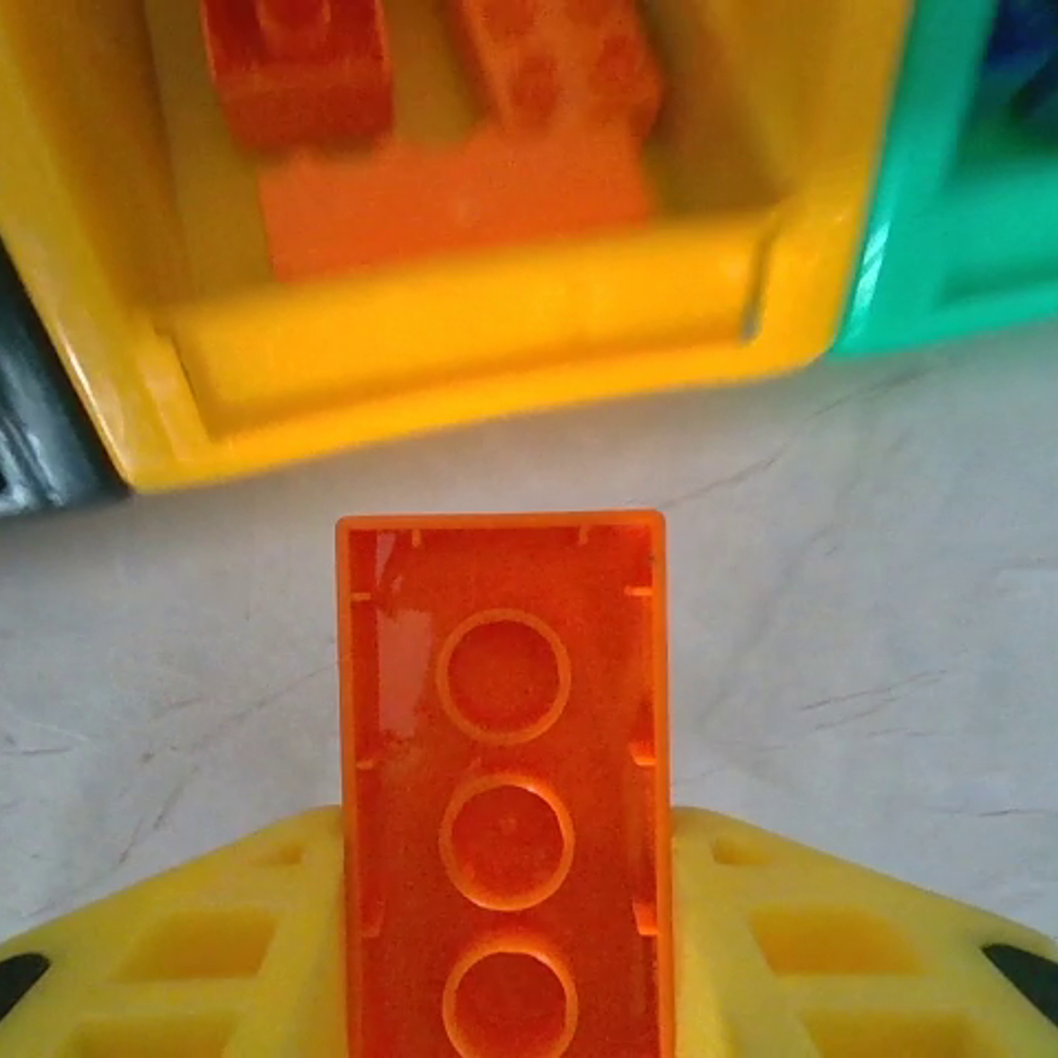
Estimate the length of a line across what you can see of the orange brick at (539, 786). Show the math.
Actual size ≈ 3.0 cm
Opposite edges: (346, 790), (666, 784)
Size in pixels = √((666 − 346)² + (790 − 784)²) = 320 px
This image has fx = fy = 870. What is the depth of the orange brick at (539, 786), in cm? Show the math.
Depth = focal length × actual size / size in pixels = 870 × 3.0 / 320 = 8.2 cm
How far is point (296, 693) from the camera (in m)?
0.164
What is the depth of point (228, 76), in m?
0.152
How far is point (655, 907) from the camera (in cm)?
8.0
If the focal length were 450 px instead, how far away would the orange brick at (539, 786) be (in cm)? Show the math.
Depth = focal length × actual size / size in pixels = 450 × 3.0 / 320 = 4.2 cm
